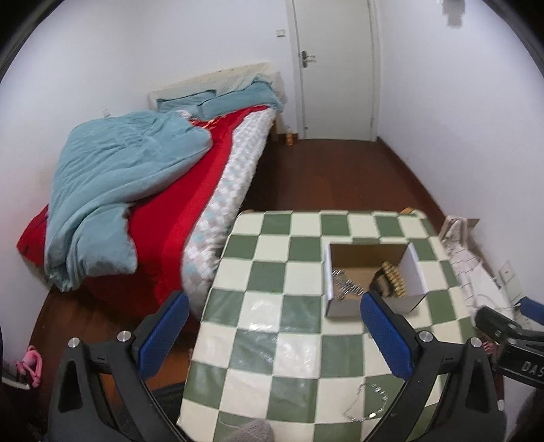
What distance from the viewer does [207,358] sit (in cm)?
30.2

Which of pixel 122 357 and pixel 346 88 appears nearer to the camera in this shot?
pixel 122 357

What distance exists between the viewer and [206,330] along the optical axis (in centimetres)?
34.4

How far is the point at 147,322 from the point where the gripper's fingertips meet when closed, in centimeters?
7.9

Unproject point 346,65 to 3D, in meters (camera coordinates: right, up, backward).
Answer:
(0.756, 1.703, -1.548)

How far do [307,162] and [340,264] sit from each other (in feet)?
5.098

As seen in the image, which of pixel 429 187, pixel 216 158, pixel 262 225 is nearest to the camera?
pixel 262 225

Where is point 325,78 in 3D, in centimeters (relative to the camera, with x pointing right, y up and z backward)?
(54.3, 158.1, -169.4)

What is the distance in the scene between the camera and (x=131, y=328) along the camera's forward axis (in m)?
0.765

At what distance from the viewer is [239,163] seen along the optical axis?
0.827 m

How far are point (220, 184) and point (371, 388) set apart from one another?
2.296 feet

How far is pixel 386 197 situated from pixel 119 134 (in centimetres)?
170.0

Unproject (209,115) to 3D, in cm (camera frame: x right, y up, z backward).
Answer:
(-57.1, 103.2, -159.7)

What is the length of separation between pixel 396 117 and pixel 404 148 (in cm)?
32.9

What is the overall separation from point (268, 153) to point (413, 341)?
6.884 ft

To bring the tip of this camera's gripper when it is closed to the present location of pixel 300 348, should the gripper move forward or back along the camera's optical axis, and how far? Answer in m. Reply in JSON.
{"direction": "forward", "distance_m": 0.179}

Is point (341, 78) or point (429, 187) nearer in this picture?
point (429, 187)

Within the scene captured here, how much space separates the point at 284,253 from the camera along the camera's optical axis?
18.41 inches

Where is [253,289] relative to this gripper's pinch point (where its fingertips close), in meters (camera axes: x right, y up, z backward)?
(-0.039, -0.082, -0.276)

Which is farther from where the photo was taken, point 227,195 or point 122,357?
point 227,195

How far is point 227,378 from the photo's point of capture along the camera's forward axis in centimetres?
27.5

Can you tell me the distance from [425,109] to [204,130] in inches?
58.23

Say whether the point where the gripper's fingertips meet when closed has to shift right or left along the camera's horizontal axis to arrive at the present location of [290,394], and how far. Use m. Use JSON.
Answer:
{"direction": "right", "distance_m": 0.026}

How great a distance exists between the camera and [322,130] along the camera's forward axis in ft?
7.003

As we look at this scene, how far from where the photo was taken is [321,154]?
1.896 metres

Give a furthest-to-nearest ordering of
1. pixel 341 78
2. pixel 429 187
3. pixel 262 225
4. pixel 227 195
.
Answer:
pixel 341 78 > pixel 429 187 > pixel 227 195 > pixel 262 225

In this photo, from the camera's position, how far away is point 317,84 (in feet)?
5.777
